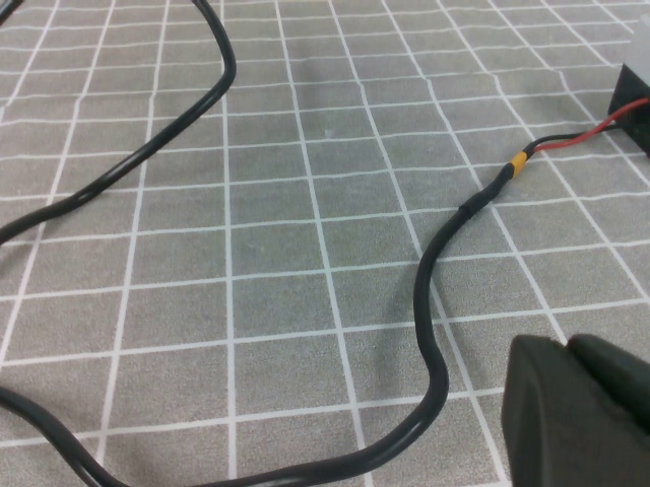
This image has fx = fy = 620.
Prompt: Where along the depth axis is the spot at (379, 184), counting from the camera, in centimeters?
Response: 35.0

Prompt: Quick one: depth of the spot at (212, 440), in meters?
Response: 0.242

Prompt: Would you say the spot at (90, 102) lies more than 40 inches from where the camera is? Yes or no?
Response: no

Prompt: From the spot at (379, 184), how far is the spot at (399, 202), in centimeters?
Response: 2.0

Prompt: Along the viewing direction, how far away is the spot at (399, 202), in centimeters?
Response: 33.8

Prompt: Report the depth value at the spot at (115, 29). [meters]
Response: 0.512

